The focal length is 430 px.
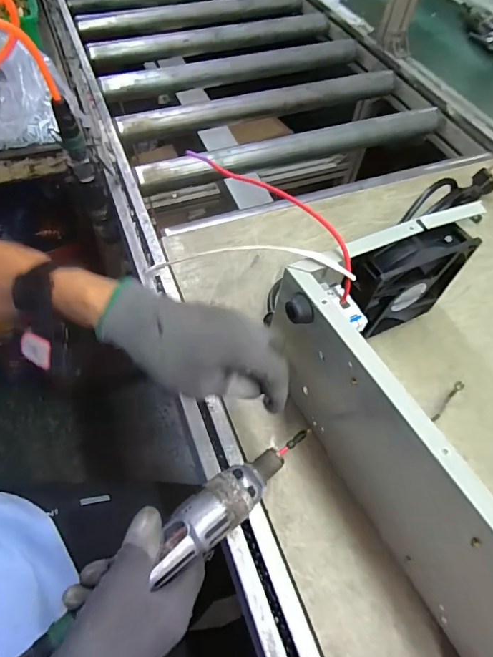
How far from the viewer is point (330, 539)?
15.38 inches

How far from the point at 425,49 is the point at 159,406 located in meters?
1.129

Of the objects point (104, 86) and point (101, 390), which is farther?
point (101, 390)

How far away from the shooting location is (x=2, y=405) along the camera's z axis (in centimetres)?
117.7

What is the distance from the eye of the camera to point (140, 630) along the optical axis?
0.936 ft

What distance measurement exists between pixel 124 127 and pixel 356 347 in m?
0.636

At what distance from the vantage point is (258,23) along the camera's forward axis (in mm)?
1004

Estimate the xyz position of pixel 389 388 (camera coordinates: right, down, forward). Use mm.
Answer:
(99, 41, 312)

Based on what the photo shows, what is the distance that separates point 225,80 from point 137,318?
80.9 centimetres

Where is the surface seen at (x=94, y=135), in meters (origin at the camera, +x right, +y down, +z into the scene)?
(-0.254, -0.322, 0.680)

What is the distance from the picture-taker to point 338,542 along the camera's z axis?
1.277 feet

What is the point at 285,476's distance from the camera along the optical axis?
41.7 centimetres

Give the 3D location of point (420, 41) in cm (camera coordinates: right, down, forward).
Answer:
(41.4, -69.1, 103.5)

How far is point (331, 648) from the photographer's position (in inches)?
13.68

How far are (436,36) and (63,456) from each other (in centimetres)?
144.2

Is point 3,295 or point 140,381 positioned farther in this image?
point 140,381

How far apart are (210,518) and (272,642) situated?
4.08 inches

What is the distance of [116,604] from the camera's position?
286mm

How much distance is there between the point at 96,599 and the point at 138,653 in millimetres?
43

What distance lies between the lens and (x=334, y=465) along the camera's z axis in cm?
42.9

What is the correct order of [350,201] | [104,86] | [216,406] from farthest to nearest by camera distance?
[104,86], [350,201], [216,406]

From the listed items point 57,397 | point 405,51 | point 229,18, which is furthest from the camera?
point 57,397

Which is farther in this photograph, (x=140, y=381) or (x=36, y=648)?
(x=140, y=381)
